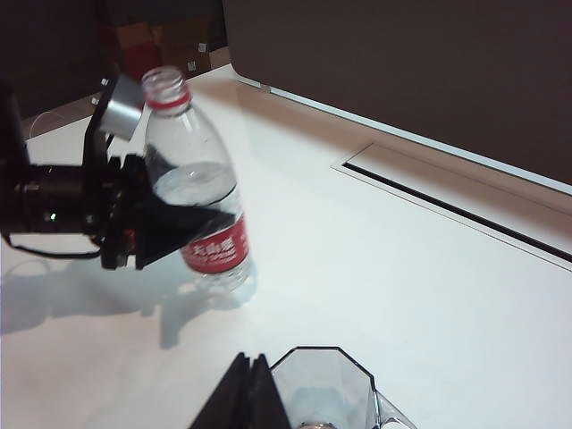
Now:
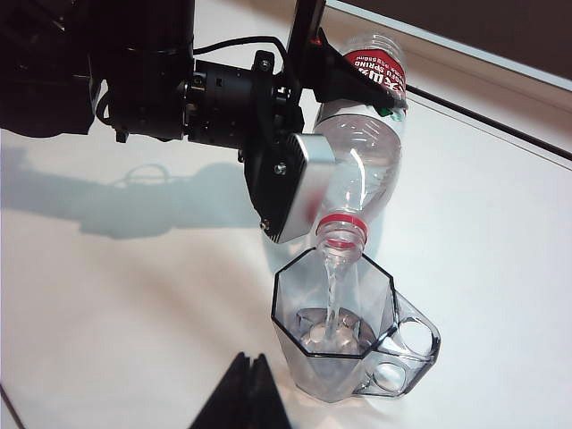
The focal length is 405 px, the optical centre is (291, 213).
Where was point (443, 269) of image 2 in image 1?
[426, 359]
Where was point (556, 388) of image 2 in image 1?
out of view
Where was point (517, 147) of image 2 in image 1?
[486, 235]
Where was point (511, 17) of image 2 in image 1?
[470, 118]
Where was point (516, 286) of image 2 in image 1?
[496, 375]
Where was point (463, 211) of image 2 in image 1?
[440, 299]
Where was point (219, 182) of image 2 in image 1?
hidden
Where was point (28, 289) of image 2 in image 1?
[15, 392]
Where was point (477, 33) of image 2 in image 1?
[442, 131]
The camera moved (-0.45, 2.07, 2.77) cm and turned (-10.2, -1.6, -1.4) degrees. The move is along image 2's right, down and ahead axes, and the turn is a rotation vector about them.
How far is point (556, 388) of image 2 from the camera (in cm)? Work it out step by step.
Same point in image 1: out of view, so can't triangulate
Estimated depth ≈ 31.5 cm
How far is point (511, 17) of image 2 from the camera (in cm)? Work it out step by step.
Same point in image 1: (470, 118)
Lens distortion: small
Corrected for the turn = (470, 118) rotated by (10.2, 1.6, 1.4) degrees = (498, 41)
Shift in y = 41 - 17 = 24 px
Pixels from centre = 41 - 213 = -172 px
Depth = (focal length · move down - pixels from centre · move ahead) / shift = (405 · 2.07 - (-172) · 2.77) / 24 = (838.35 - (-476.44)) / 24 = 1314.79 / 24 = 54.8 cm
